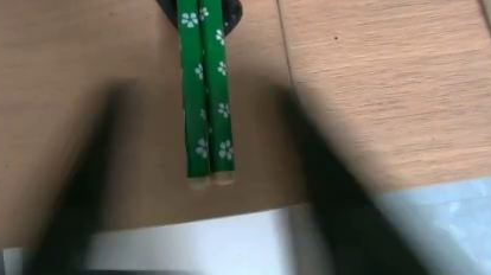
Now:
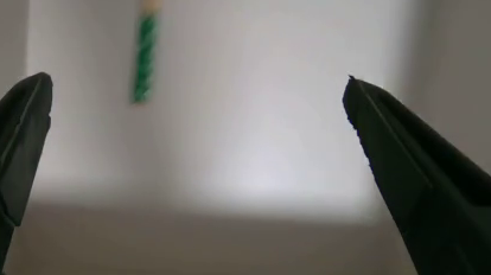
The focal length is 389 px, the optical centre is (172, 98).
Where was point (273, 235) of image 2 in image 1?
out of view
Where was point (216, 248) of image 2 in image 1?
out of view
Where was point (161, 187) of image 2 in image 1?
out of view
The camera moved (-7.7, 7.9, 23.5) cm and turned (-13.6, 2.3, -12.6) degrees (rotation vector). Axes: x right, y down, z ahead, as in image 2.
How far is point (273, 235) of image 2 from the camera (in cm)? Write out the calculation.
Same point in image 1: out of view, so can't triangulate
Depth by eye ≈ 36.4 cm
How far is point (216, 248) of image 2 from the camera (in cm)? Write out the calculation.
Same point in image 1: out of view, so can't triangulate
Depth by eye ≈ 36.8 cm
